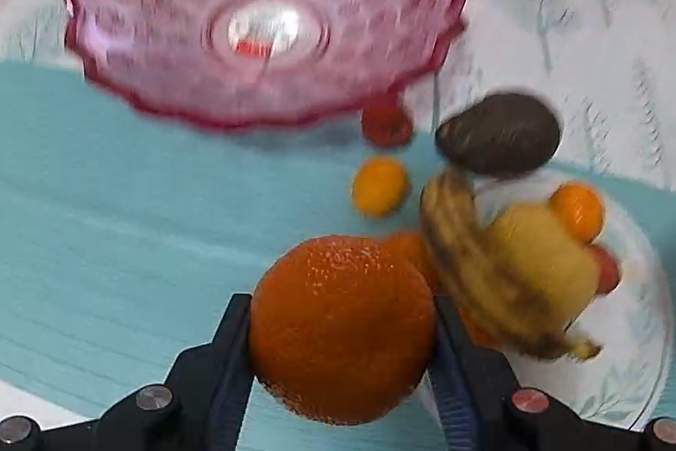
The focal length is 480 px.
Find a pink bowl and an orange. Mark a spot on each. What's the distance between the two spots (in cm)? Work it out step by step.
Pink bowl: pixel (248, 4), depth: about 36.9 cm
Orange: pixel (339, 312), depth: about 9.7 cm
Offset across the image: about 18.8 cm
Depth offset = 36.9 - 9.7 = 27.2 cm
Distance = sqrt(offset across the image^2 + depth offset^2) = sqrt(18.8^2 + 27.2^2) = 33.1 cm
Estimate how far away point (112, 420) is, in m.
0.068
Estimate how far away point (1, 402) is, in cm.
21.7
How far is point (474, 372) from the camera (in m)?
0.088
